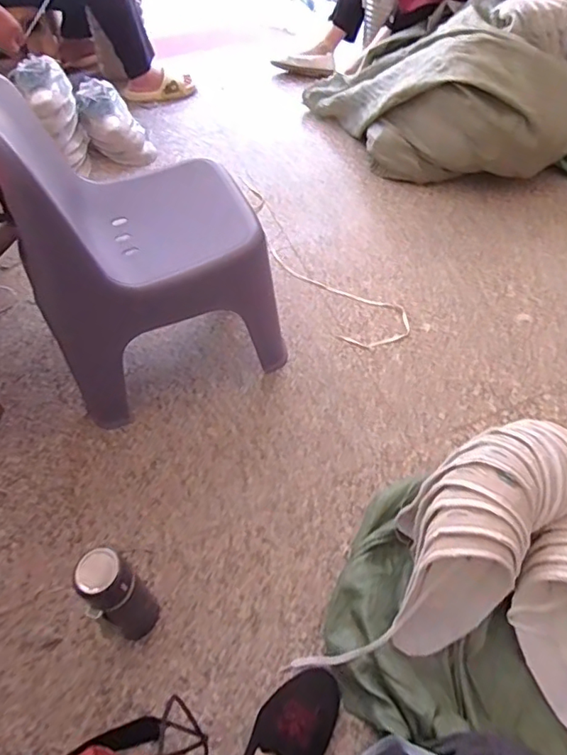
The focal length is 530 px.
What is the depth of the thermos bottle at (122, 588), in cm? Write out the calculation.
Endpoints: (83, 555), (148, 635)
Actual size: about 14.0 cm
Size in pixels = sqrt((148 - 83)^2 + (635 - 555)^2) = 103 px
Distance = focal length * actual size / size in pixels = 530 * 14.0 / 103 = 72.0 cm
